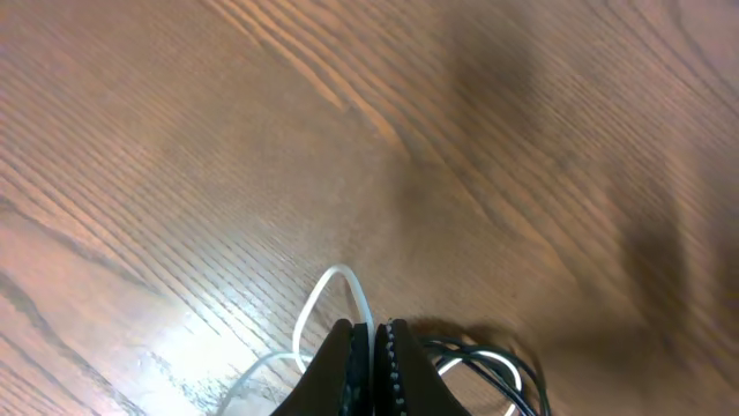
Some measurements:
Query: From this vantage point, how far off is the spot at column 467, row 230?
Result: approximately 281 mm
Query: does the spot at column 618, row 265 sit further than 100 mm away from the lens
Result: yes
Query: Estimate the distance between the camera and the spot at column 237, row 238.
Result: approximately 266 mm
